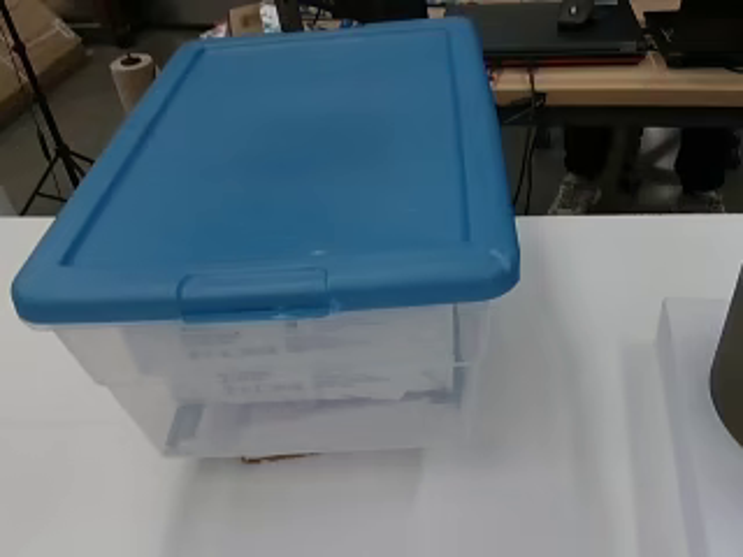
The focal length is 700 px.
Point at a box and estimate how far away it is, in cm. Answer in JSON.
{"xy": [275, 275], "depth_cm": 38.7}
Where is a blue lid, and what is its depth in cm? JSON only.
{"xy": [303, 175], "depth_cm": 51.2}
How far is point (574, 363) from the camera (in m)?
0.618
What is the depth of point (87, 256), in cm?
44.7
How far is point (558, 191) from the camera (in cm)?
236.0
